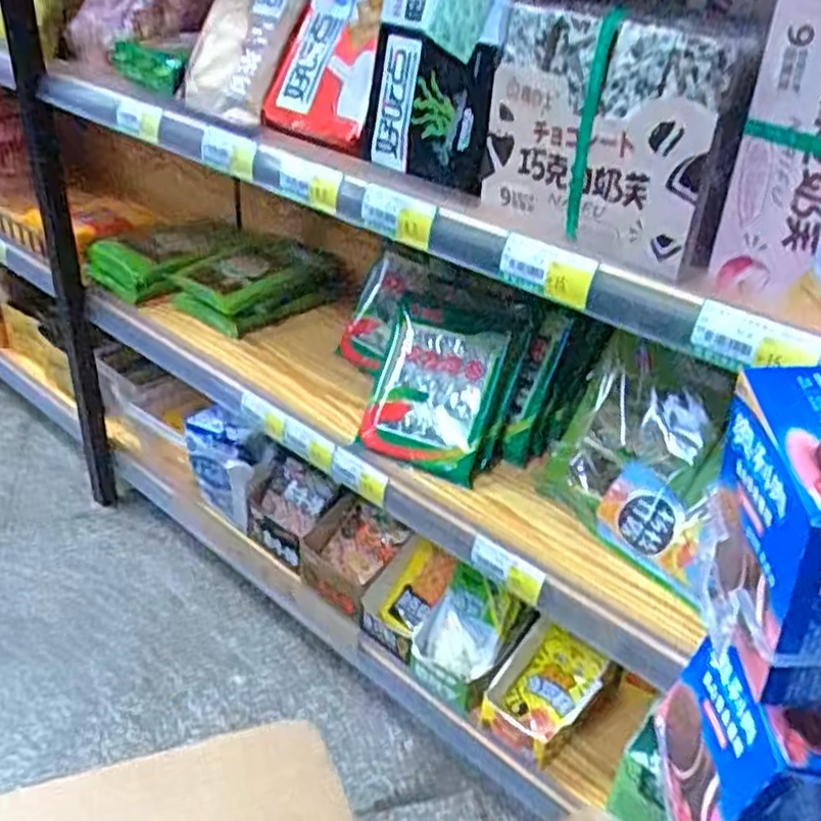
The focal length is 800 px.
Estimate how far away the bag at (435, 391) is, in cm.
85.0
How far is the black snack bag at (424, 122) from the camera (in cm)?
68.6
